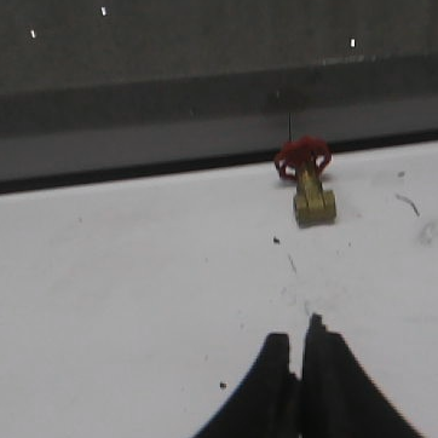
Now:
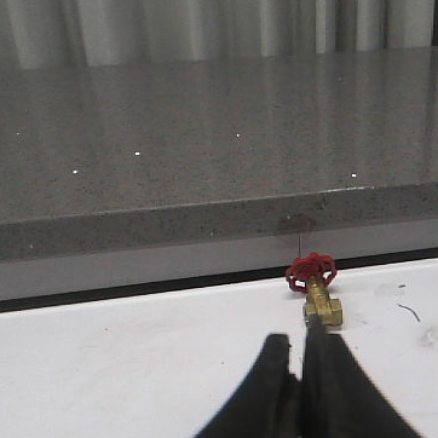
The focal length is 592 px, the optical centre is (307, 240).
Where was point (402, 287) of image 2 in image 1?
[401, 175]
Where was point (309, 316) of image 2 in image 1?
[299, 209]
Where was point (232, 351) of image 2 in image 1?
[217, 246]
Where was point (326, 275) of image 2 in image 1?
[318, 161]
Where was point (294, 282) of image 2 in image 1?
[284, 170]
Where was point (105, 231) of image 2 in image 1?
[70, 109]
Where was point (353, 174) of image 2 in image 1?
[352, 41]
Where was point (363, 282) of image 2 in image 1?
[359, 169]
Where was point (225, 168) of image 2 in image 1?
[205, 33]
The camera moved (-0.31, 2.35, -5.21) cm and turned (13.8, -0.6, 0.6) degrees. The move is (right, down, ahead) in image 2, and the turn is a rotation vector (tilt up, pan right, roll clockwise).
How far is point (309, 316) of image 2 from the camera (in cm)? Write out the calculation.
In image 1: (299, 209)
Lens distortion: small
Corrected for the turn = (299, 209) rotated by (-13.8, 0.6, -0.6) degrees = (306, 353)
Shift in y = 353 - 316 = 37 px
Pixels from centre = 353 - 240 = 113 px
Depth = (focal length * move down - pixels from centre * move ahead) / shift = (592 * 2.35 - 113 * (-5.21)) / 37 = (1391.2 - (-588.73)) / 37 = 1979.93 / 37 = 53.5 cm
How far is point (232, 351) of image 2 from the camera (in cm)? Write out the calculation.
In image 1: (217, 246)
Lens distortion: small
Corrected for the turn = (217, 246) rotated by (-13.8, 0.6, -0.6) degrees = (221, 393)
Shift in y = 393 - 351 = 42 px
Pixels from centre = 393 - 240 = 153 px
Depth = (focal length * move down - pixels from centre * move ahead) / shift = (592 * 2.35 - 153 * (-5.21)) / 42 = (1391.2 - (-797.13)) / 42 = 2188.33 / 42 = 52.1 cm
